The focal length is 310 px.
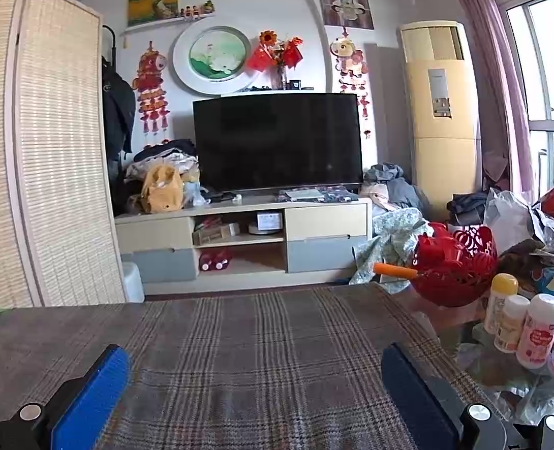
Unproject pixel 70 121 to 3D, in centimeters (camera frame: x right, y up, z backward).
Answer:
(-72.0, 39.6, -90.2)

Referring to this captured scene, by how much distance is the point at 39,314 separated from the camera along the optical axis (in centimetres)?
57.7

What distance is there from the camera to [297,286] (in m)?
1.710

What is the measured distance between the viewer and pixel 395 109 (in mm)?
2091

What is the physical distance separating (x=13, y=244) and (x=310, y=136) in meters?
1.734

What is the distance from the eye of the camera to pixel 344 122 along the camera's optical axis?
6.495 feet

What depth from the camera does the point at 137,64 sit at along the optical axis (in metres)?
1.895

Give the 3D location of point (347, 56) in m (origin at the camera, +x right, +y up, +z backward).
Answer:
(0.529, 1.235, -2.004)

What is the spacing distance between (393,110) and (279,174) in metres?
0.996

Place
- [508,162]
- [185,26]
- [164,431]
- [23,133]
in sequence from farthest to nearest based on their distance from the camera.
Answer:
1. [185,26]
2. [508,162]
3. [23,133]
4. [164,431]

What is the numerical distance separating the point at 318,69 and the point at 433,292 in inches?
75.68

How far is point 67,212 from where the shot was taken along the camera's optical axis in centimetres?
89.0

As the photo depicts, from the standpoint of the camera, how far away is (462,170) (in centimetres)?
166.3

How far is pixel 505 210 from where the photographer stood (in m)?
0.637

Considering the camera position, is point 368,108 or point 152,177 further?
point 368,108

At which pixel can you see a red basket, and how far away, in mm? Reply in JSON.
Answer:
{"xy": [454, 267], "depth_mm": 509}

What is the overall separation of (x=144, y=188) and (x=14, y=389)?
4.731ft

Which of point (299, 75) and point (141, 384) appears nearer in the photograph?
point (141, 384)
